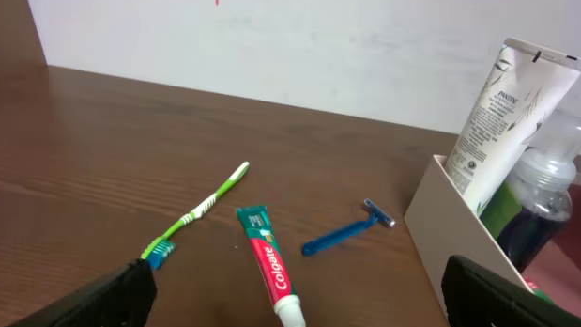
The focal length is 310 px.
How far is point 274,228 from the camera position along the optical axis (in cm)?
32.8

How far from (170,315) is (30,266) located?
5.12 inches

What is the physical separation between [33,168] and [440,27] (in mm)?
615

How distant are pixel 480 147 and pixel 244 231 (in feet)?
0.78

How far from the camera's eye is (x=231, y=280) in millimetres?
269

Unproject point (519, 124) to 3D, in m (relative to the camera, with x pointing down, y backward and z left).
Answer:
(-0.032, -0.244, -0.185)

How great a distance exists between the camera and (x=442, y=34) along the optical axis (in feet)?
1.66

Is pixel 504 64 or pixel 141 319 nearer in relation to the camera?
pixel 141 319

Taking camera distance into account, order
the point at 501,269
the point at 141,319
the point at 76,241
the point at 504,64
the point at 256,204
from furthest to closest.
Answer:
the point at 256,204 > the point at 76,241 > the point at 504,64 > the point at 501,269 > the point at 141,319

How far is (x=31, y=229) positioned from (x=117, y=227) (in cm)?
7.5

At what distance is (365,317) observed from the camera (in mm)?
256

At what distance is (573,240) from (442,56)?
13.08 inches

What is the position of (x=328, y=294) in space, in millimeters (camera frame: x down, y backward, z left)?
(117, -270, -34)

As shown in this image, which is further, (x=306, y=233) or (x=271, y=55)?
(x=271, y=55)

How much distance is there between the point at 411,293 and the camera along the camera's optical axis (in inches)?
11.10

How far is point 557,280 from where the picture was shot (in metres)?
0.32

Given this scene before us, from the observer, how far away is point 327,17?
50.9cm

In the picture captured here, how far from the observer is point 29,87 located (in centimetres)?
52.5

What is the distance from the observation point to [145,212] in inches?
12.66

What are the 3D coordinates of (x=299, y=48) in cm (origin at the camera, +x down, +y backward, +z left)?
(-20.4, -54.2, -1.7)

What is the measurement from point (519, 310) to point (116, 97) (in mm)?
613

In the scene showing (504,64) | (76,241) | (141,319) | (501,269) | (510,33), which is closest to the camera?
(141,319)
